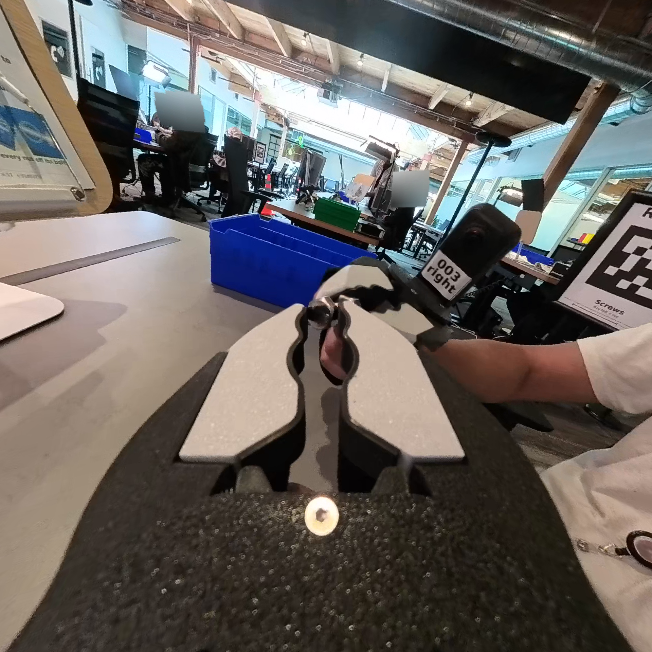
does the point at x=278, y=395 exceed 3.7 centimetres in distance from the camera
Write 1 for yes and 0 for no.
1
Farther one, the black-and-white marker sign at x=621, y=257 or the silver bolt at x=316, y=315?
the black-and-white marker sign
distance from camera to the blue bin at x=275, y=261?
42.5 centimetres
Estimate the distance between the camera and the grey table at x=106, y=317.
31.5 centimetres
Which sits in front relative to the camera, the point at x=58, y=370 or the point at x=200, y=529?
the point at x=200, y=529
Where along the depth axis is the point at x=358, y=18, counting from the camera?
312.3 centimetres
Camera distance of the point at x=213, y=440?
6.6 centimetres
